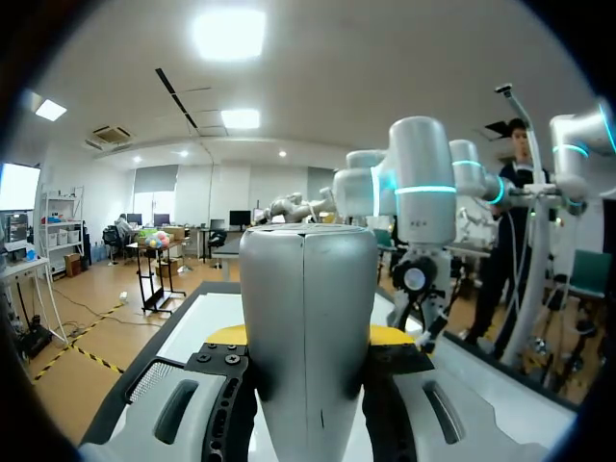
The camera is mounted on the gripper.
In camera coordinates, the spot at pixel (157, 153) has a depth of 330 centimeters.
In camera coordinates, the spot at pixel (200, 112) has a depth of 228 centimeters.
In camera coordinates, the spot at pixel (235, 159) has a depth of 447 centimeters.
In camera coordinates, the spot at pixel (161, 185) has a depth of 414 centimeters.
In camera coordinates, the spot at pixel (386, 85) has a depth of 178 centimeters.
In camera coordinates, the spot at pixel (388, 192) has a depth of 36 centimeters.
